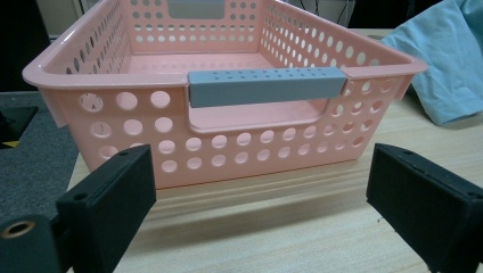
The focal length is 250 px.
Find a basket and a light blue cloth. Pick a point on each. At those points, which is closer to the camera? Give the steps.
Basket: pixel (234, 82), depth ≈ 10.8 cm
Light blue cloth: pixel (440, 36), depth ≈ 28.0 cm
Comparison: 10.8 < 28.0
Closer to the camera: basket
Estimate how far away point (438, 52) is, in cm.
27.2
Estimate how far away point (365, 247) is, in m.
0.138
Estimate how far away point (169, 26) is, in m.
0.349
